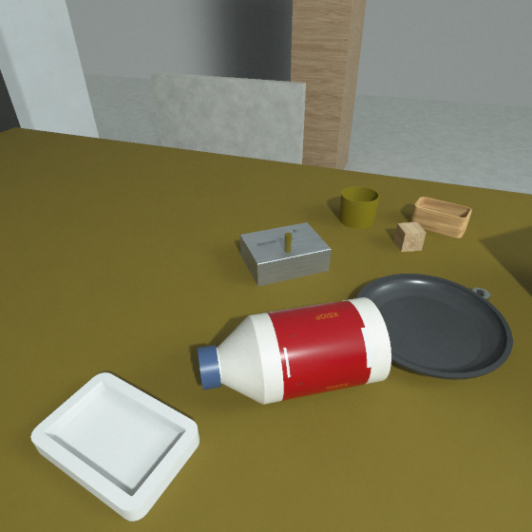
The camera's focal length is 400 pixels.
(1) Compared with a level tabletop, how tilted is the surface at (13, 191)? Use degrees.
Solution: 0
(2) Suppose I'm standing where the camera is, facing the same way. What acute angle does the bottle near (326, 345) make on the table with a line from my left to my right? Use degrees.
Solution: 13
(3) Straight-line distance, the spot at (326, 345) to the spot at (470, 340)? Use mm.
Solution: 158
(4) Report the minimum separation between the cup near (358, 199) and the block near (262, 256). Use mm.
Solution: 67
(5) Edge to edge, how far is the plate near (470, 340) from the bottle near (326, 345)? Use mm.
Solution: 5
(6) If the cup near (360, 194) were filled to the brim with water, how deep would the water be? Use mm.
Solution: 33
